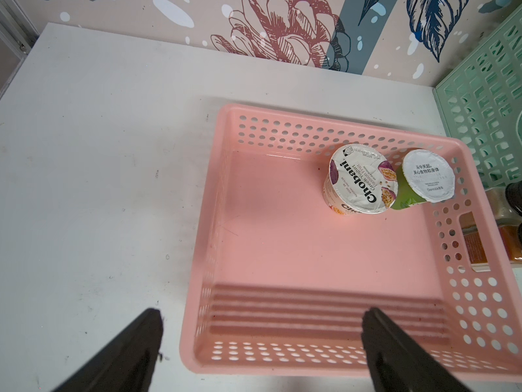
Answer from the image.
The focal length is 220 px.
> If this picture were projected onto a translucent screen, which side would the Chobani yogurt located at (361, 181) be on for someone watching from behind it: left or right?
Left.
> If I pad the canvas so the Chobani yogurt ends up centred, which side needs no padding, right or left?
Left.
